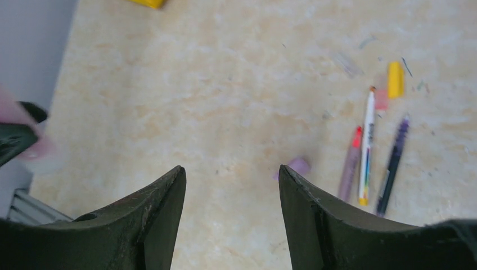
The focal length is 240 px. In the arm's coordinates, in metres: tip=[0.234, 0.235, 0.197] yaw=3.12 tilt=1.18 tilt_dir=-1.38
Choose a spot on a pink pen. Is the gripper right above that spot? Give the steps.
Pink pen: pixel (353, 151)
Spot straight below the gripper: (301, 185)
Error right in the image ~ 0.064 m
Error up in the image ~ 0.035 m
Image right, in the arm's axes = (cos(yaw), sin(yaw)) = (cos(3.12), sin(3.12)) = (-1.000, 0.022)
Image up, in the arm's axes = (-sin(yaw), cos(yaw)) = (-0.022, -1.000)
Move = error right * image right + error up * image up = 0.064 * (-1.000, 0.022) + 0.035 * (-0.022, -1.000) = (-0.065, -0.034) m
Target = tip + move = (0.234, 0.235) + (-0.065, -0.034) = (0.169, 0.201) m
Distance to move = sqrt((-0.065)**2 + (-0.034)**2) = 0.073 m
Lined up (within 0.02 m)? 0.073 >= 0.02, so no
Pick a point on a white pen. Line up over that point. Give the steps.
White pen: pixel (365, 174)
Spot straight below the gripper: (301, 185)
Error right in the image ~ 0.073 m
Error up in the image ~ 0.010 m
Image right, in the arm's axes = (cos(yaw), sin(yaw)) = (cos(3.12), sin(3.12)) = (-1.000, 0.022)
Image up, in the arm's axes = (-sin(yaw), cos(yaw)) = (-0.022, -1.000)
Move = error right * image right + error up * image up = 0.073 * (-1.000, 0.022) + 0.010 * (-0.022, -1.000) = (-0.073, -0.008) m
Target = tip + move = (0.234, 0.235) + (-0.073, -0.008) = (0.161, 0.227) m
Distance to move = sqrt((-0.073)**2 + (-0.008)**2) = 0.073 m
Lined up to begin with (within 0.02 m)? 0.073 >= 0.02, so no
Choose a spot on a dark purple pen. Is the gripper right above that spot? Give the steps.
Dark purple pen: pixel (398, 147)
Spot straight below the gripper: (301, 185)
Error right in the image ~ 0.108 m
Error up in the image ~ 0.035 m
Image right, in the arm's axes = (cos(yaw), sin(yaw)) = (cos(3.12), sin(3.12)) = (-1.000, 0.022)
Image up, in the arm's axes = (-sin(yaw), cos(yaw)) = (-0.022, -1.000)
Move = error right * image right + error up * image up = 0.108 * (-1.000, 0.022) + 0.035 * (-0.022, -1.000) = (-0.109, -0.033) m
Target = tip + move = (0.234, 0.235) + (-0.109, -0.033) = (0.125, 0.202) m
Distance to move = sqrt((-0.109)**2 + (-0.033)**2) = 0.114 m
Lined up (within 0.02 m)? 0.114 >= 0.02, so no
